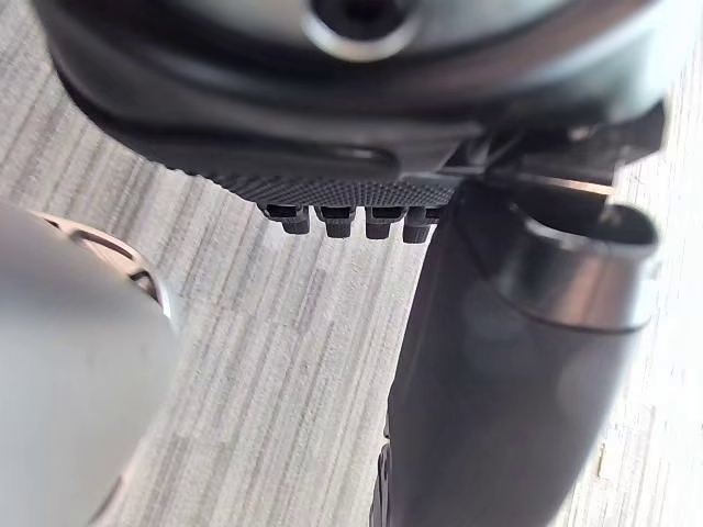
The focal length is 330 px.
Tell me which of the point at (422, 200) and the point at (627, 463) is more distant from the lens. Reply in plain English.
Answer: The more distant is the point at (627, 463).
Tell me which of the point at (213, 436) and the point at (449, 459) is more distant from the lens. Reply in plain English.
Answer: The more distant is the point at (213, 436).
Tell me which of the point at (626, 74) and the point at (188, 479) is more distant from the lens. Reply in plain English.
Answer: The more distant is the point at (188, 479).
Measure the straight-line distance from the point at (627, 463) to the point at (188, 479). Reply in plain English.
Answer: It's about 54.9 inches.
The point at (361, 450) is how far from the camera? Reply in plain English.
Answer: Around 26.4 inches.
